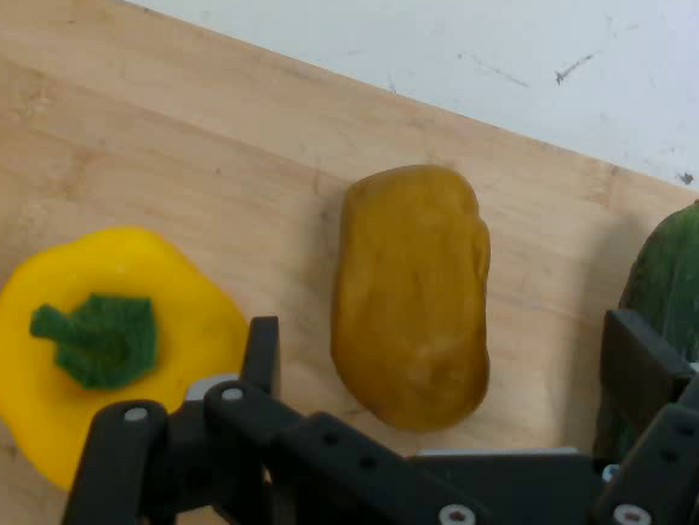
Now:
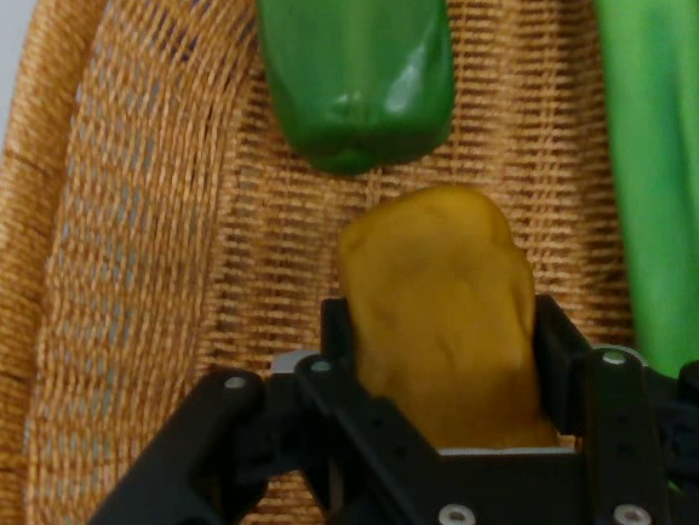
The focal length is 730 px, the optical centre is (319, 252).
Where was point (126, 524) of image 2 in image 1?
on the gripper
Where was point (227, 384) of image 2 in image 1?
on the gripper
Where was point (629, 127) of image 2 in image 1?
out of view
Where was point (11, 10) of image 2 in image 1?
out of view
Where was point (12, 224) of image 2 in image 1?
out of view
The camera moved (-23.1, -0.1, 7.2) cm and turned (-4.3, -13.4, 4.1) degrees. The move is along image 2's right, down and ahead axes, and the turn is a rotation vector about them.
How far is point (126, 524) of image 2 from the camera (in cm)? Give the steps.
Same point in image 1: it moves with the camera, so can't triangulate
Estimated depth ≈ 10.1 cm
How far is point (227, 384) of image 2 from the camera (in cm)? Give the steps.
Same point in image 1: it moves with the camera, so can't triangulate
Estimated depth ≈ 14.2 cm
